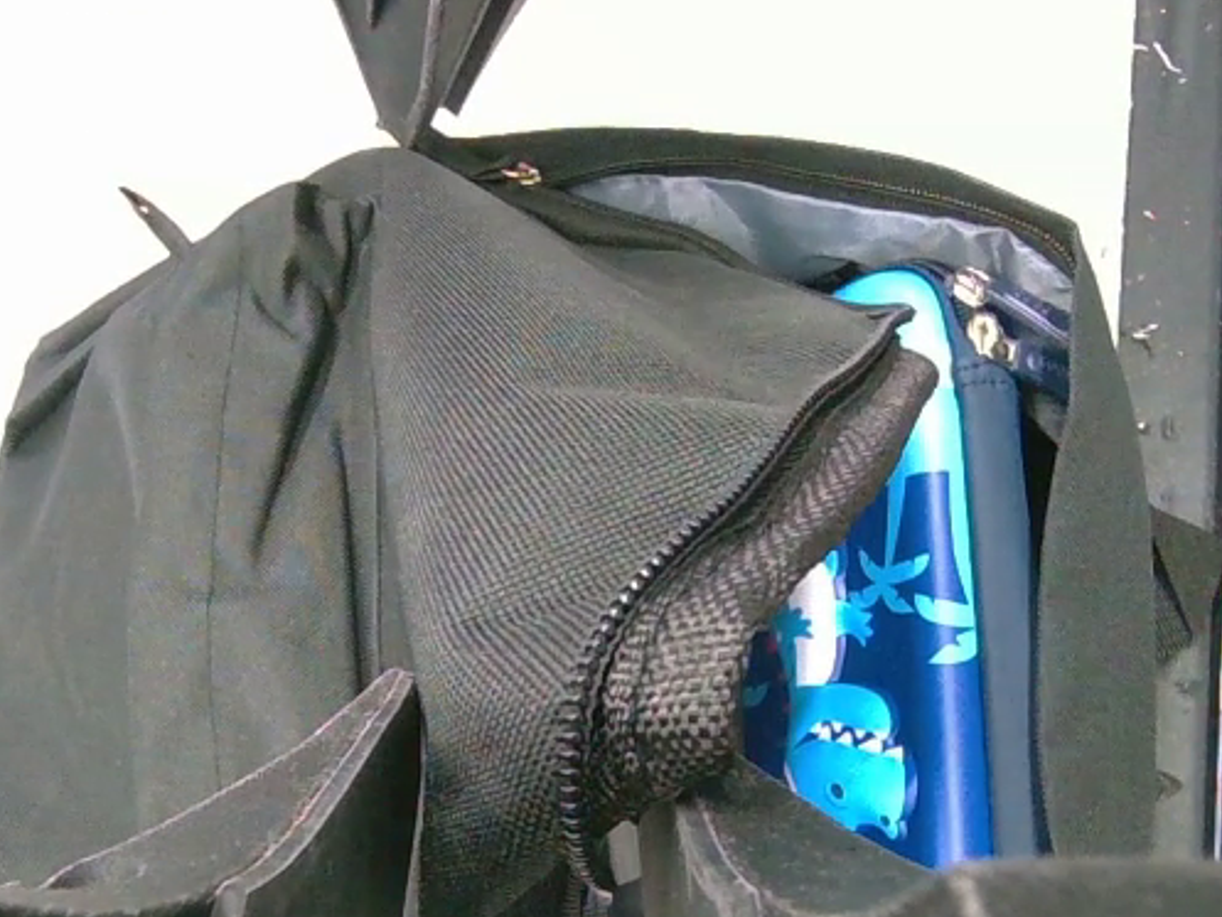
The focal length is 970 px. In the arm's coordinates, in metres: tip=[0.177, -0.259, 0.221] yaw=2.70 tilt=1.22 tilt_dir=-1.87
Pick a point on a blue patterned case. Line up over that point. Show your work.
Blue patterned case: pixel (893, 689)
Going straight down, the gripper lands at: (525, 698)
Error right in the picture ≈ 0.048 m
Error up in the picture ≈ 0.018 m
Picture right, in the arm's axes = (cos(yaw), sin(yaw)) = (cos(2.70), sin(2.70)) = (-0.904, 0.427)
Picture up, in the arm's axes = (-sin(yaw), cos(yaw)) = (-0.427, -0.904)
Move = error right · picture right + error up · picture up = 0.048 · (-0.904, 0.427) + 0.018 · (-0.427, -0.904) = (-0.051, 0.004) m
New position = tip + move = (0.177, -0.259) + (-0.051, 0.004) = (0.126, -0.255) m
Length of the move = √((-0.051)² + 0.004²) = 0.051 m
Lined up before moving (within 0.02 m)? 0.051 ≥ 0.02, so no
